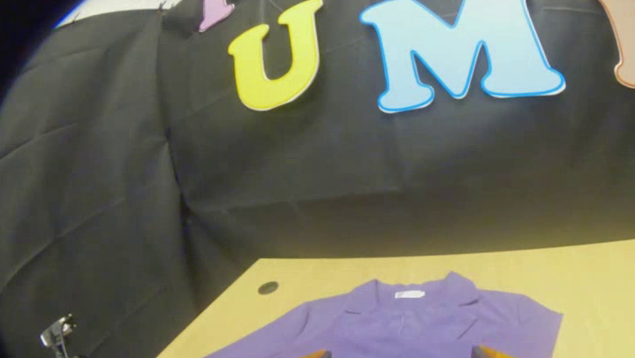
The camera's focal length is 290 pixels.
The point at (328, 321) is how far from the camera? It's 41.4 centimetres away.
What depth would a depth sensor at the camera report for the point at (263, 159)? About 76.1 centimetres from the camera.
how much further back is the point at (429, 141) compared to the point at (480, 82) Approximately 8.2 centimetres.
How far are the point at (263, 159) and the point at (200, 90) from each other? It's about 39.4 centimetres.
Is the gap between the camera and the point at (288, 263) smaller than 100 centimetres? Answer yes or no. Yes.
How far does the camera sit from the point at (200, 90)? 85.6 centimetres from the camera.
